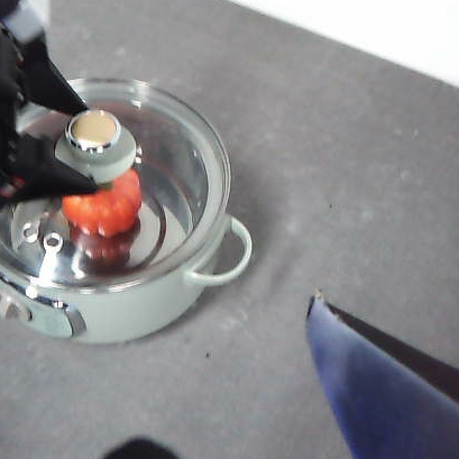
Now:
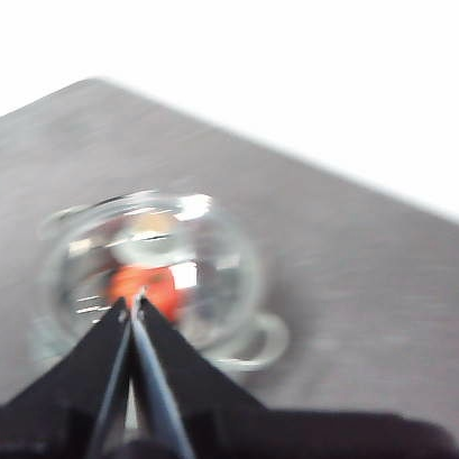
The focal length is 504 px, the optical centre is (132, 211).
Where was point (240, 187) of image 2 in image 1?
[194, 53]
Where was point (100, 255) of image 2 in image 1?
hidden
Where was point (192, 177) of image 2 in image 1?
[138, 45]
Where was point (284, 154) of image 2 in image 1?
[240, 6]
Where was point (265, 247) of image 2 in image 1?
[225, 124]
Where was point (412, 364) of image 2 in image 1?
[381, 239]
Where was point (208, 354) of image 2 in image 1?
[176, 271]
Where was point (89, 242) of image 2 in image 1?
hidden
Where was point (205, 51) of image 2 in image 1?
out of view
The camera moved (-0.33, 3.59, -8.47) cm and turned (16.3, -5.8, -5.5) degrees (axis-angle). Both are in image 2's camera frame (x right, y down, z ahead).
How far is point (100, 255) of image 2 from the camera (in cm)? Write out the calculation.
In image 1: hidden, so can't triangulate
Estimated depth ≈ 61.8 cm
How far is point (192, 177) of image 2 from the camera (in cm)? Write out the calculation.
In image 1: (138, 45)
Lens distortion: small
Without the rotation = (138, 45) rotated by (-16.3, 5.8, 5.5) degrees = (196, 197)
Parallax in y = 197 − 177 = 20 px
Pixels from centre = 197 − 211 = -14 px
Depth = (focal length × move down − pixels from centre × move ahead) / parallax = (504 × 3.59 − (-14) × (-8.47)) / 20 = (1809.36 − 118.58) / 20 = 1690.78 / 20 = 84.5 cm
